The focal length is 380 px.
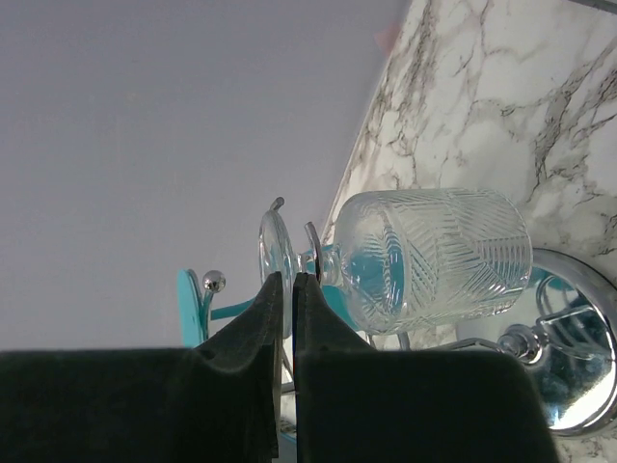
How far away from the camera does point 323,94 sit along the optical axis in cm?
46.3

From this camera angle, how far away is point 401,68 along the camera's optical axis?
1.425 feet

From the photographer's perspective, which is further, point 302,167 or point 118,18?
point 302,167

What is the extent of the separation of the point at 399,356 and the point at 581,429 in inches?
12.76

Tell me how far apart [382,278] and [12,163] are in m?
0.401

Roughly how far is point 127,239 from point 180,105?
19.7 cm

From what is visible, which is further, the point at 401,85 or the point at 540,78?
the point at 401,85

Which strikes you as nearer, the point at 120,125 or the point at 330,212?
the point at 120,125

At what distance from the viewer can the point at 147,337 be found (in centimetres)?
64.2

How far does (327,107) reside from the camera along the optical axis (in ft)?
1.570

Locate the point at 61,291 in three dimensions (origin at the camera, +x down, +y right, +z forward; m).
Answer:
(0.078, -0.339, 0.506)

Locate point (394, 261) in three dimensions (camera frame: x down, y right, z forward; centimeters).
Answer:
(1.3, 3.8, 17.3)

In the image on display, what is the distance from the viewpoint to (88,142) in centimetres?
39.2

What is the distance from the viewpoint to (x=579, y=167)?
27.6 cm

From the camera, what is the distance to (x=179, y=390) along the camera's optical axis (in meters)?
0.040

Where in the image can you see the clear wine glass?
[433, 260]

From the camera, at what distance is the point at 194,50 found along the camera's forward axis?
374 millimetres

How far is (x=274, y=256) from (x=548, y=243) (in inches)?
9.58
